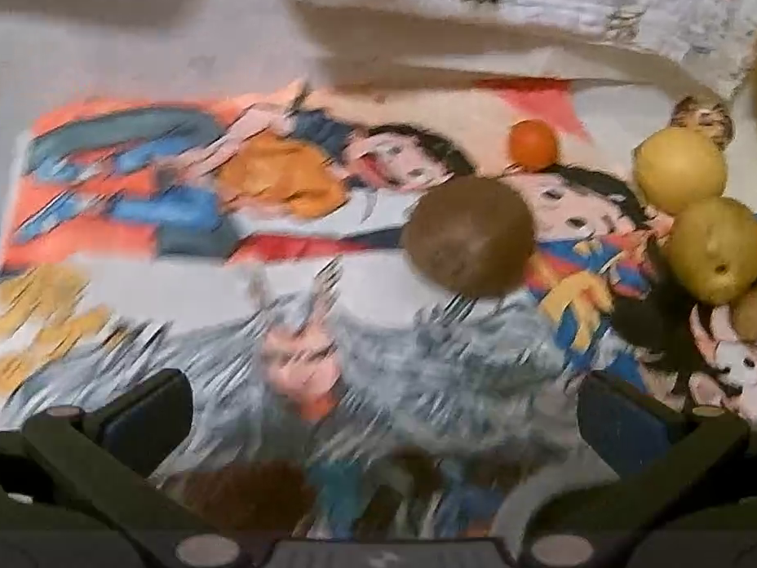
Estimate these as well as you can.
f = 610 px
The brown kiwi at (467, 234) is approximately 5.5 cm in width.
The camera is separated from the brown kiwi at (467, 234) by 24.9 cm.
